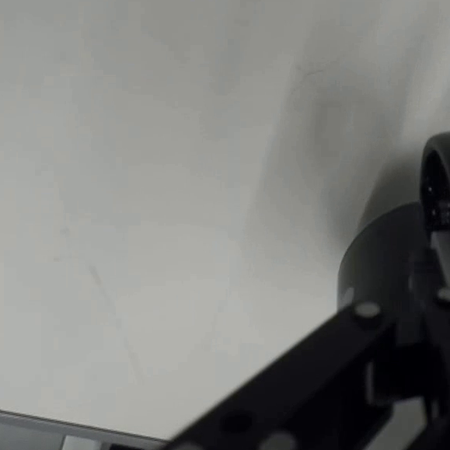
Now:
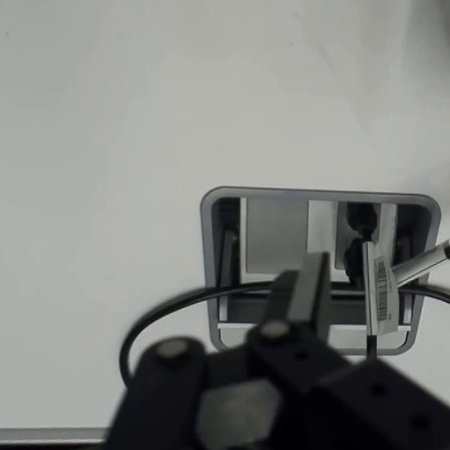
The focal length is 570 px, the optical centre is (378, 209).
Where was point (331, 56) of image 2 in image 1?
[117, 284]
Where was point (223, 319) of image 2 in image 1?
out of view
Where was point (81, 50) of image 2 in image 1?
out of view
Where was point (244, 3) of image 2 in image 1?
[23, 211]
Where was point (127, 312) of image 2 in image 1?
out of view
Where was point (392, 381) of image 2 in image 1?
on the gripper
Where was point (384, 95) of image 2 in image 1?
[174, 335]
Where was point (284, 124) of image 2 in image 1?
[47, 346]
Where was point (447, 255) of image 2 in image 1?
out of view
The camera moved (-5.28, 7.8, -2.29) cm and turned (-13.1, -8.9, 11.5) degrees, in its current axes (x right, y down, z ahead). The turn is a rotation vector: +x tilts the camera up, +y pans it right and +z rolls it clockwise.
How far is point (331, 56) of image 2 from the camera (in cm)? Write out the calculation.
In image 1: (117, 284)
Lens distortion: small
Without the rotation = (117, 284) rotated by (13.1, 8.9, -11.5) degrees = (226, 192)
Shift in y = 192 - 56 = 136 px
Pixels from centre = 192 - 209 = -17 px
Depth = (focal length × move down - pixels from centre × move ahead) / shift = (570 × 7.8 - (-17) × (-2.29)) / 136 = (4446 - 38.93) / 136 = 4407.07 / 136 = 32.4 cm
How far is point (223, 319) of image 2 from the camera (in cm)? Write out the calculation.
In image 1: out of view, so can't triangulate
Depth by eye ≈ 41.0 cm
